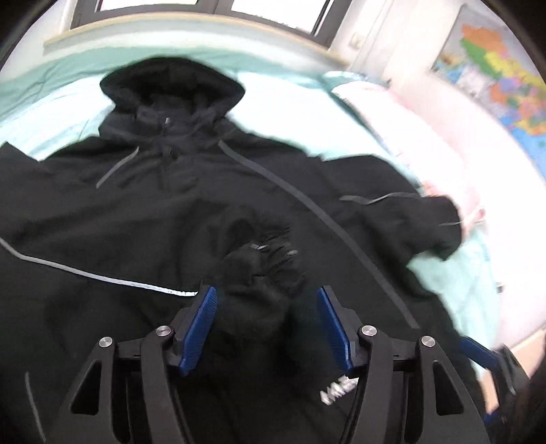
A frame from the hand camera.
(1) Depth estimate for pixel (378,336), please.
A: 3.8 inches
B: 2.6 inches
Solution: B: 2.6 inches
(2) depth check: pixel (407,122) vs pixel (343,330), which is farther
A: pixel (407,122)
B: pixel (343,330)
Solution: A: pixel (407,122)
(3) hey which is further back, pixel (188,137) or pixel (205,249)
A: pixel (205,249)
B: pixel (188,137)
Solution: B: pixel (188,137)
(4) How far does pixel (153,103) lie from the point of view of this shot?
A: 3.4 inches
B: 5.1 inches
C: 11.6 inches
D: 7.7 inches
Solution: C: 11.6 inches
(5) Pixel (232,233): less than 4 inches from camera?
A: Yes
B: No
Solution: B: No
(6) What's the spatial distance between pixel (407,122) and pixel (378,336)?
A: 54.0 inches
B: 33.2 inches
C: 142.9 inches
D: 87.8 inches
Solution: B: 33.2 inches
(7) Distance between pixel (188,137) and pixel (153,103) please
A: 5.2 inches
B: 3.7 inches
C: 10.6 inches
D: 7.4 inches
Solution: A: 5.2 inches
